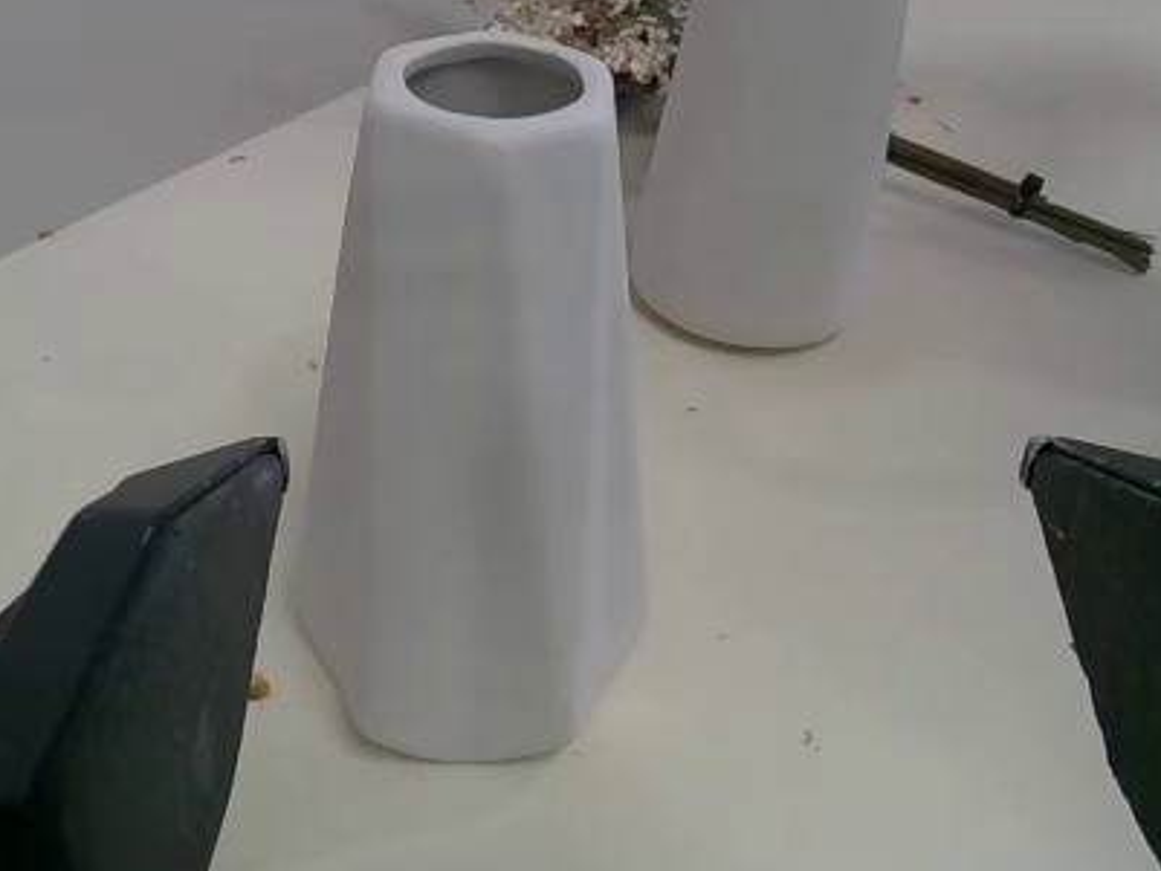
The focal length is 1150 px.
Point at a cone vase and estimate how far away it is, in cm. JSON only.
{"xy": [484, 406], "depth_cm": 19.5}
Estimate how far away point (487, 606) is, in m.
0.219
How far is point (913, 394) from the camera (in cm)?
36.1
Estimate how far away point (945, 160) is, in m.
0.449
